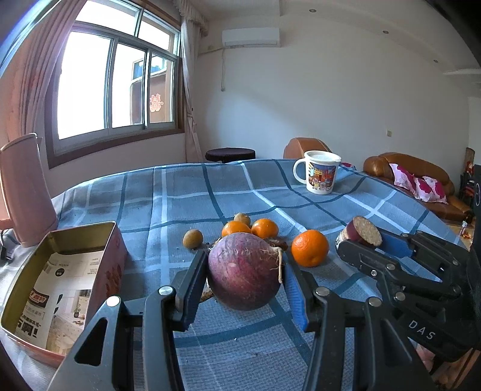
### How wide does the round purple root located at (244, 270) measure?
0.042 m

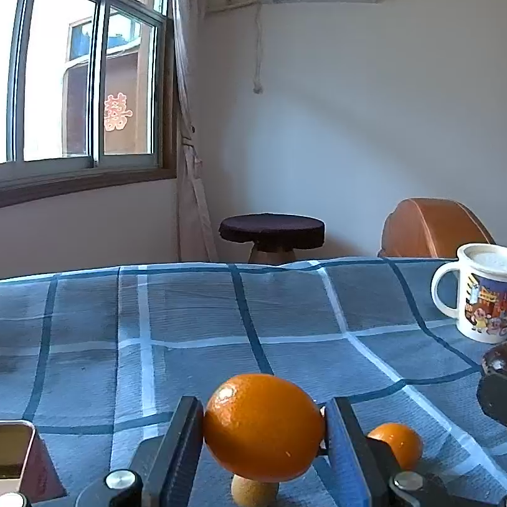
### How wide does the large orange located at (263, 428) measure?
0.037 m

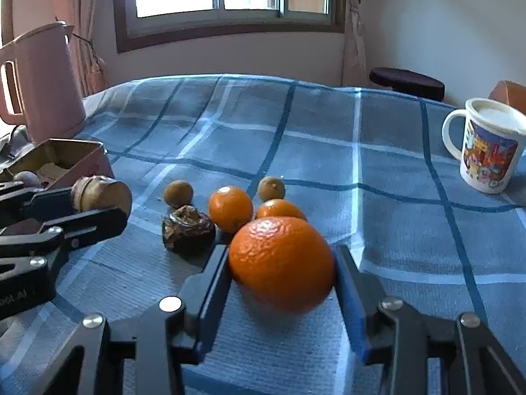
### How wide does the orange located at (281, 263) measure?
0.044 m

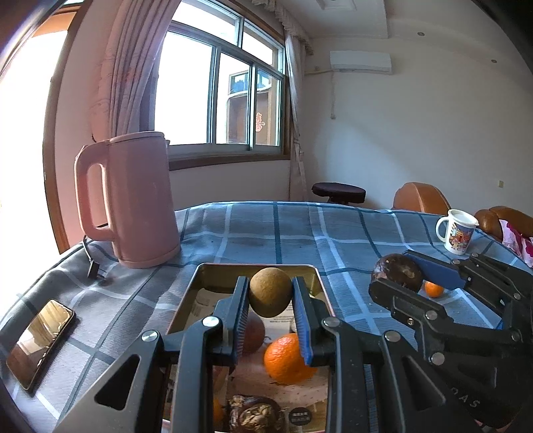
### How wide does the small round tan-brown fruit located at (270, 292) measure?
0.024 m

